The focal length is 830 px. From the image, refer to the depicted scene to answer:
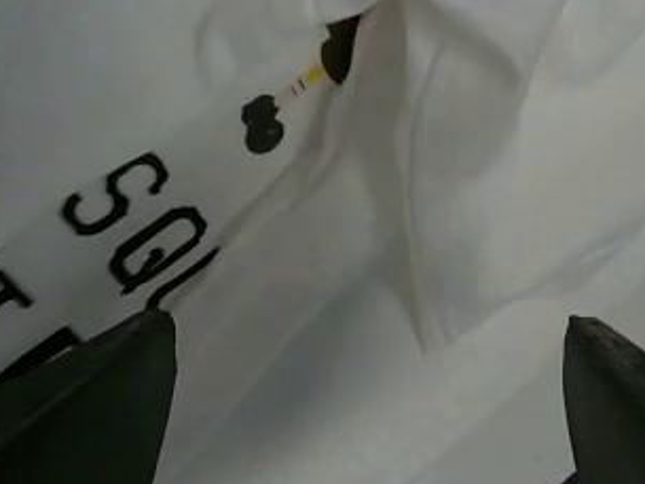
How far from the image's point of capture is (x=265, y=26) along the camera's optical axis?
0.558 feet

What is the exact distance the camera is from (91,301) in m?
0.179

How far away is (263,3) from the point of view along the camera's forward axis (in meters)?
0.167

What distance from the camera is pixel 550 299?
0.831 ft

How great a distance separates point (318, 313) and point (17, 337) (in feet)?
0.232

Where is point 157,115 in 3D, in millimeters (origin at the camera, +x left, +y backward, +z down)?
(32, -168, -25)

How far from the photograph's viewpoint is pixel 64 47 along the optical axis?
0.154 metres

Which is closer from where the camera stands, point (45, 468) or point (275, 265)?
point (45, 468)

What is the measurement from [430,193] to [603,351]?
0.076 m

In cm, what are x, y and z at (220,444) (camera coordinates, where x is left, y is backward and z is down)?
(2.5, -21.4, 5.1)

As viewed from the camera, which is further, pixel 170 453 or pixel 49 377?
pixel 170 453

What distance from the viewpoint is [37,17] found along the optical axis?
0.150 meters

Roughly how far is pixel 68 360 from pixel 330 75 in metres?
0.090

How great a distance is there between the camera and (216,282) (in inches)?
7.56

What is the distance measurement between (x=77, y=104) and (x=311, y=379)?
0.096 meters

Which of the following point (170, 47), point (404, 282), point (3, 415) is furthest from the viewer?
point (404, 282)

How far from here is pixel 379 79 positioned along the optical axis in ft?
0.597

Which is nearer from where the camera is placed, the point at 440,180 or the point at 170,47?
the point at 170,47

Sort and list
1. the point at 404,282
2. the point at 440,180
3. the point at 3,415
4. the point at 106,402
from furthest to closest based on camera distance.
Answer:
1. the point at 404,282
2. the point at 440,180
3. the point at 106,402
4. the point at 3,415

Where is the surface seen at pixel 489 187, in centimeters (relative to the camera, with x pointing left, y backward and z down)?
(-3.9, -18.9, -1.3)

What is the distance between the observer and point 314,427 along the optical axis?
0.745 feet

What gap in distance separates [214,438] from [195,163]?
0.075 metres

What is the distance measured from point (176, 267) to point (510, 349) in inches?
4.63
